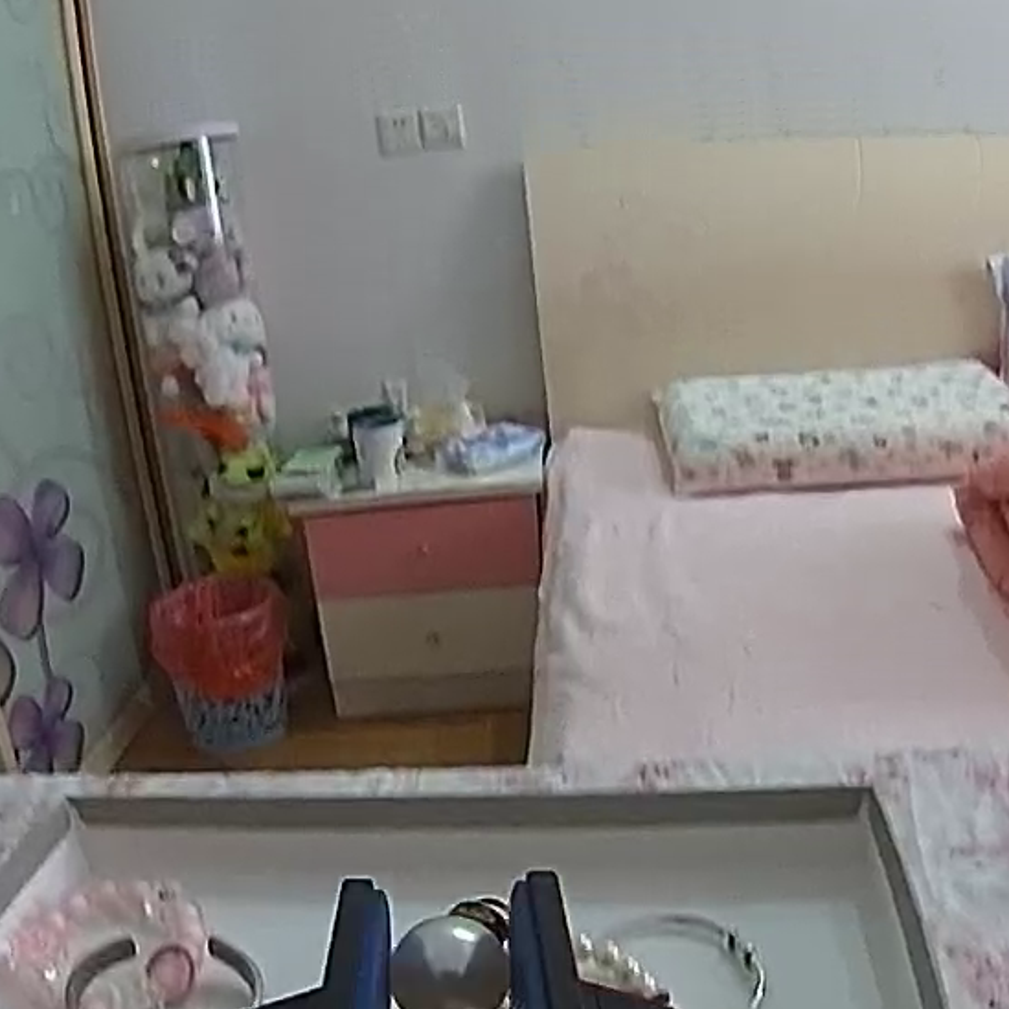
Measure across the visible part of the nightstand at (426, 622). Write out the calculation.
Actual size ≈ 46.9 cm
Opposite edges: (413, 468), (434, 710)
Size in the image = √((434 − 413)² + (710 − 468)²) = 243 px
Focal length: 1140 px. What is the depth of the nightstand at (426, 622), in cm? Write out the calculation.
Depth = focal length × actual size / size in the image = 1140 × 46.9 / 243 = 220.0 cm
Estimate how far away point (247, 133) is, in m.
2.186
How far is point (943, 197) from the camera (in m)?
2.002
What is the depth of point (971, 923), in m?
0.364
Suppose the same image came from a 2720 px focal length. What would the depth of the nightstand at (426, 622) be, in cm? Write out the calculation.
Depth = focal length × actual size / size in the image = 2720 × 46.9 / 243 = 525.0 cm
